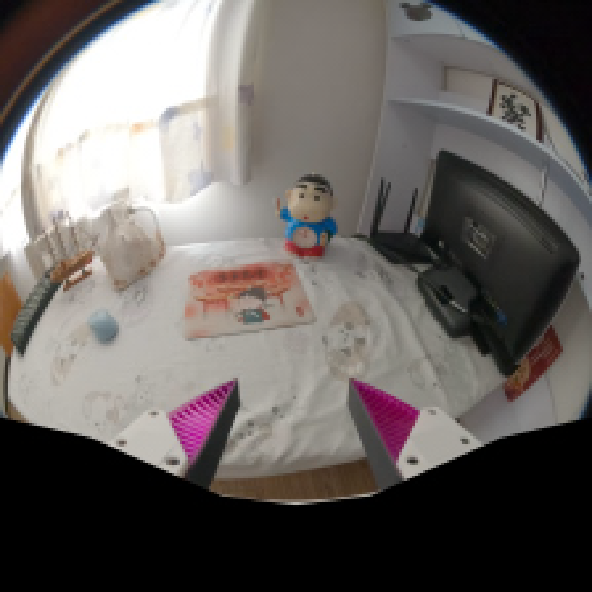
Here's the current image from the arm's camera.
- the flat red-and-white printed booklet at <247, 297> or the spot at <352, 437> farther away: the flat red-and-white printed booklet at <247, 297>
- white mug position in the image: no white mug in this image
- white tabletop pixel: <292, 366>
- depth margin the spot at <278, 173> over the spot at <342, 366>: 337 millimeters
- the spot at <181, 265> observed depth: 549 millimeters
